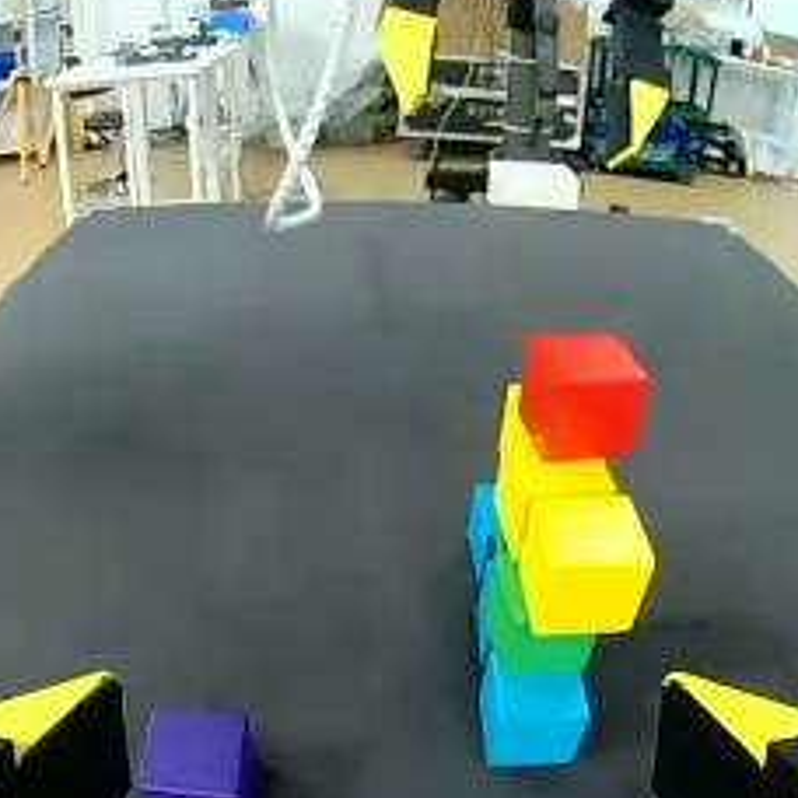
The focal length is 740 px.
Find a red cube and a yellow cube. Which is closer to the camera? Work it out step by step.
Red cube: at (586, 390), depth ≈ 21.4 cm
Yellow cube: at (586, 558), depth ≈ 19.3 cm
Comparison: 19.3 < 21.4
Closer: yellow cube
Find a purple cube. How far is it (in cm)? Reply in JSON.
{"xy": [197, 775], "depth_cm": 19.1}
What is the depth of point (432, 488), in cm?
35.5
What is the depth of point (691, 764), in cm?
8.9
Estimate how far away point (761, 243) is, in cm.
305.6
